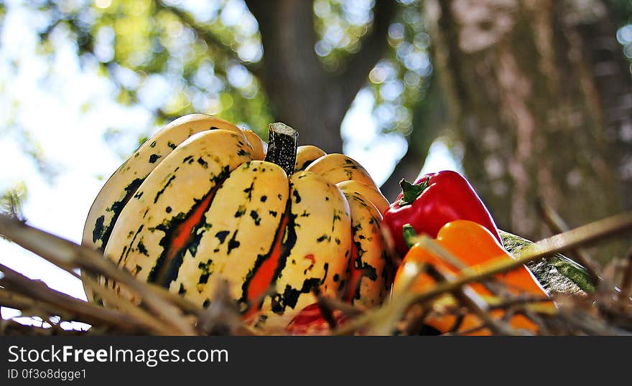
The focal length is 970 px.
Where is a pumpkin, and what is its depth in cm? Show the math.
Position in the image: (242, 219)
Edge pixels: (95, 200), (384, 243)
Apparent size = √((384 − 95)² + (243 − 200)²) = 292 px
Real size ≈ 14.8 cm
Distance from the camera = focal length × real size / apparent size = 970 × 14.8 / 292 = 49.2 cm
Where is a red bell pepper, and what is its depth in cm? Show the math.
Position in the image: (435, 207)
Edge pixels: (383, 216), (480, 199)
Apparent size = √((480 − 383)² + (216 − 199)²) = 98 px
Real size ≈ 5.6 cm
Distance from the camera = focal length × real size / apparent size = 970 × 5.6 / 98 = 55.4 cm
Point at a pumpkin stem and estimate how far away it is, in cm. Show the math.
Position in the image: (282, 146)
Edge pixels: (279, 122), (287, 176)
Apparent size = √((287 − 279)² + (176 − 122)²) = 55 px
Real size ≈ 3.1 cm
Distance from the camera = focal length × real size / apparent size = 970 × 3.1 / 55 = 54.7 cm
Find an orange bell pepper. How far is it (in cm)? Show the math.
Position in the image: (475, 258)
Edge pixels: (409, 252), (555, 308)
Apparent size = √((555 − 409)² + (308 − 252)²) = 156 px
Real size ≈ 7.5 cm
Distance from the camera = focal length × real size / apparent size = 970 × 7.5 / 156 = 46.6 cm
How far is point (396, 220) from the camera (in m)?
0.55
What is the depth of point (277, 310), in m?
0.47
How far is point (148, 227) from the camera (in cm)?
48.4
